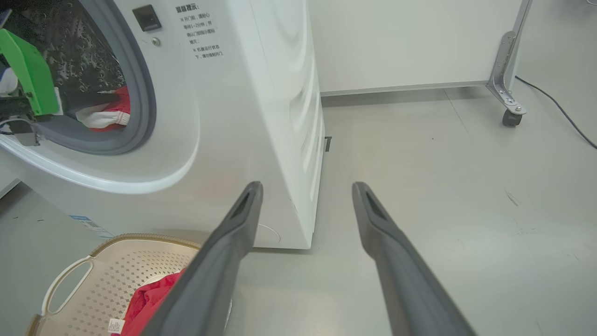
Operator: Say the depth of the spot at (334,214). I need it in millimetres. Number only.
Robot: 559
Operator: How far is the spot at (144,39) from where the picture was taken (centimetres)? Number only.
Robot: 23
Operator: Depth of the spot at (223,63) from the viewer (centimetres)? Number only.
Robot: 22
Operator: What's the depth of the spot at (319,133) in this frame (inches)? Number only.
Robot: 26
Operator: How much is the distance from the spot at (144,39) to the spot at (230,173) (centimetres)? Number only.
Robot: 18
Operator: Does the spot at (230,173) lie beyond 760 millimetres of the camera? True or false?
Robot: False.
